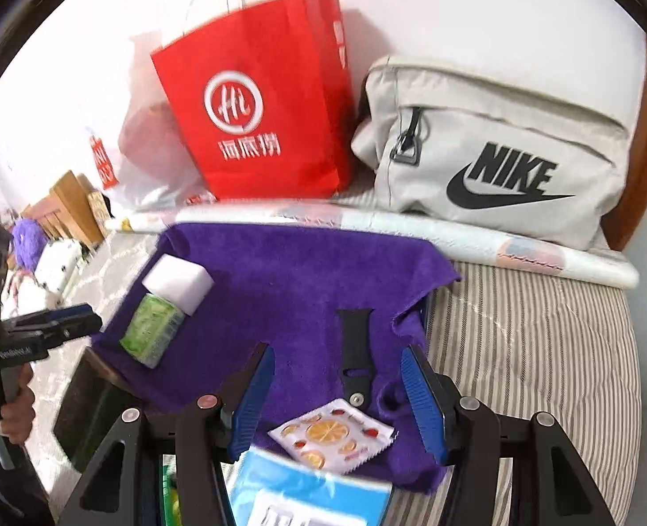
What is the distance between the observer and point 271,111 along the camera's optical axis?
276 mm

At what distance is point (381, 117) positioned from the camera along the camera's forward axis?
0.266 metres

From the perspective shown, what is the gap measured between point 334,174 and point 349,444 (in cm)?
29.3

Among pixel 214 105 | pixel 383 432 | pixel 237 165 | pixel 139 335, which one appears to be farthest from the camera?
pixel 237 165

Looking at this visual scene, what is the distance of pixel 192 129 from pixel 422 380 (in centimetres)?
39.7

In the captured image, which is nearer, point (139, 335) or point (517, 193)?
point (517, 193)

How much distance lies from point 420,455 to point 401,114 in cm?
30.1

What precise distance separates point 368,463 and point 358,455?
0.013 m

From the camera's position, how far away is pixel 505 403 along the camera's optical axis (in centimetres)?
16.5

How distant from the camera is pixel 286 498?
108 millimetres

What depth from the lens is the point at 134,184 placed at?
352mm

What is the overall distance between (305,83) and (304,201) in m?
0.163

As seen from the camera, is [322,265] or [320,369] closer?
[320,369]

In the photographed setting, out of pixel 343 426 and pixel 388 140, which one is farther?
pixel 388 140

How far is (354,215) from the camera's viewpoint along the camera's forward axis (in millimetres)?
279

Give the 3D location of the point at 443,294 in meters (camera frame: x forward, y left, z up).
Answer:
(0.245, -0.116, -0.030)

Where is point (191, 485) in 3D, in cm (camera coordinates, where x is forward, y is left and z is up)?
(4.1, 3.1, -4.9)

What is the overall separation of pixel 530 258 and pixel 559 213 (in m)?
0.061

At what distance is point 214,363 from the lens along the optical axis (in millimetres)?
233

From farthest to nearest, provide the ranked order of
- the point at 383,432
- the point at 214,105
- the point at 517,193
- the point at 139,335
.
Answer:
1. the point at 214,105
2. the point at 139,335
3. the point at 517,193
4. the point at 383,432

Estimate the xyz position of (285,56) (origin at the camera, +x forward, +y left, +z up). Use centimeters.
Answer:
(22.3, 4.2, 21.4)

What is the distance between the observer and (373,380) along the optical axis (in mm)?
198

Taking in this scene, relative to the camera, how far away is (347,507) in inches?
3.97
